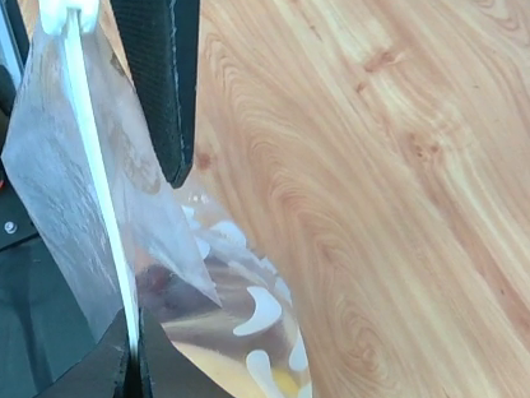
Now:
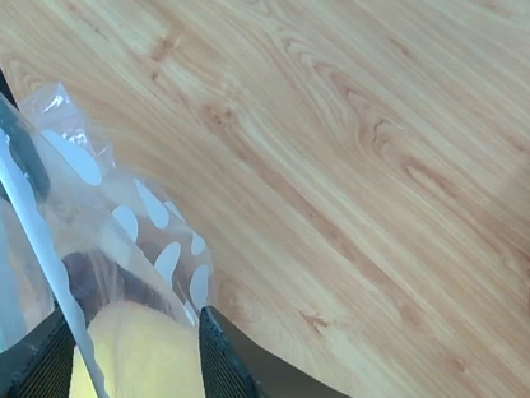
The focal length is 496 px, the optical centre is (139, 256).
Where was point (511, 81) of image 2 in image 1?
out of view
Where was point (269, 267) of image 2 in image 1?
[426, 332]
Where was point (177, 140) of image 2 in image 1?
[363, 162]
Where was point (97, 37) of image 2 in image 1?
[310, 35]
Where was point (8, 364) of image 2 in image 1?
on the gripper
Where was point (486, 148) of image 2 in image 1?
out of view
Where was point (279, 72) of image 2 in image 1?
[518, 115]
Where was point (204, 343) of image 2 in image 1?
on the gripper
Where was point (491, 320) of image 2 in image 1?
out of view
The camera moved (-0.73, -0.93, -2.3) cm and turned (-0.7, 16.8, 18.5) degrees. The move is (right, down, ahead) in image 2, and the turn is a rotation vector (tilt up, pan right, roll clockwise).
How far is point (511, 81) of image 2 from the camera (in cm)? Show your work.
Match in image 1: out of view, so can't triangulate
Estimated depth ~ 43.0 cm
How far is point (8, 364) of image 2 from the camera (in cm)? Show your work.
Match in image 1: it moves with the camera, so can't triangulate
Estimated depth ~ 10.0 cm
